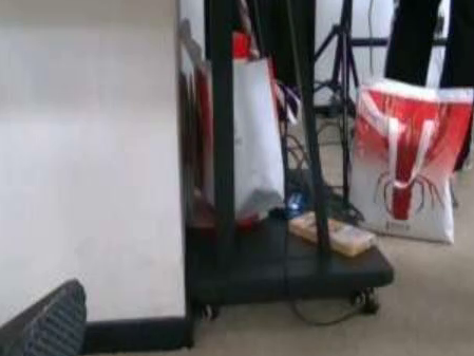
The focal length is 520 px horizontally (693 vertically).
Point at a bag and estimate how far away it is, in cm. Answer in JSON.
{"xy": [411, 129], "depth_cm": 129.0}
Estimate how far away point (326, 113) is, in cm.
287.9
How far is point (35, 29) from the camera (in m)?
0.765
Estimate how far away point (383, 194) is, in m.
1.342
